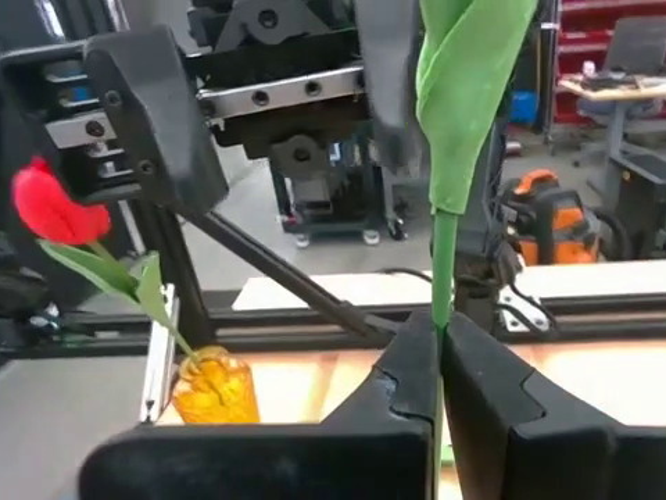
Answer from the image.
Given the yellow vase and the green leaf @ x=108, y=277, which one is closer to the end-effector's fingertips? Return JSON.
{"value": "green leaf"}
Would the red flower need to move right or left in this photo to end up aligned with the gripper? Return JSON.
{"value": "right"}
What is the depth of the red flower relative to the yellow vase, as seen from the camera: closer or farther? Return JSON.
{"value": "closer"}
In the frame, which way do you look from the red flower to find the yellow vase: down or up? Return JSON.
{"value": "down"}
